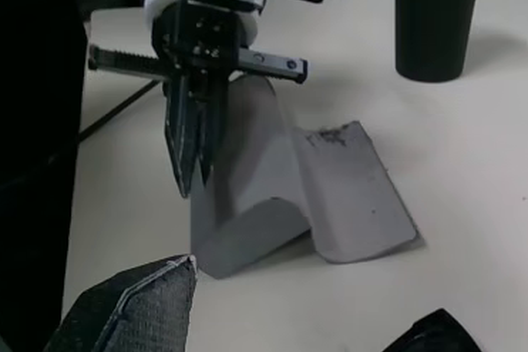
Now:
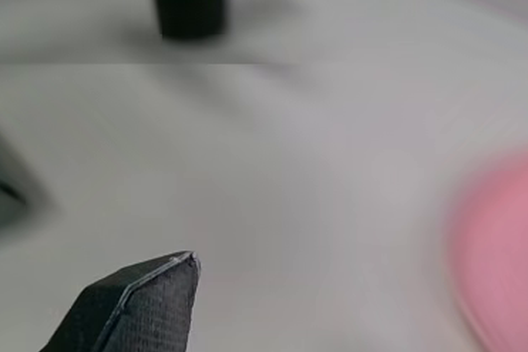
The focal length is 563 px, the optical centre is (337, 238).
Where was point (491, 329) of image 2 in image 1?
out of view
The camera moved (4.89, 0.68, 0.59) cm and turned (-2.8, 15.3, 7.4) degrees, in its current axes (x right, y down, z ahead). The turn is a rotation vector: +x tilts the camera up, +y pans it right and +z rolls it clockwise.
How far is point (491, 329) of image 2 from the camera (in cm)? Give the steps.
Match in image 1: out of view, so can't triangulate
Depth ~ 22.9 cm
